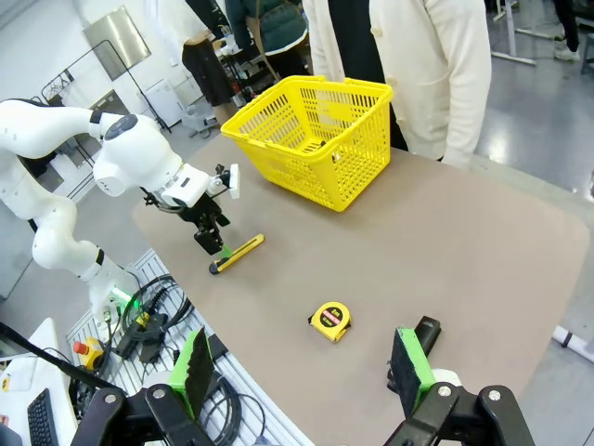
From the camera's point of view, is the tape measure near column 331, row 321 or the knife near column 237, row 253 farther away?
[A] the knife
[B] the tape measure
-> A
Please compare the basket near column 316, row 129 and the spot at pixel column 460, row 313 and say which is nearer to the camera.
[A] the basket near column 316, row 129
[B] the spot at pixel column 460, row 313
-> B
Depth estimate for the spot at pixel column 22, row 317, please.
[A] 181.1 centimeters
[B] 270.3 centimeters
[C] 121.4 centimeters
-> B
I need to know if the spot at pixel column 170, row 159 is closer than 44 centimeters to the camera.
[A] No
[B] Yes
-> A
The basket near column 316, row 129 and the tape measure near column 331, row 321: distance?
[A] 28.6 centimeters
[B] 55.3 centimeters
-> B
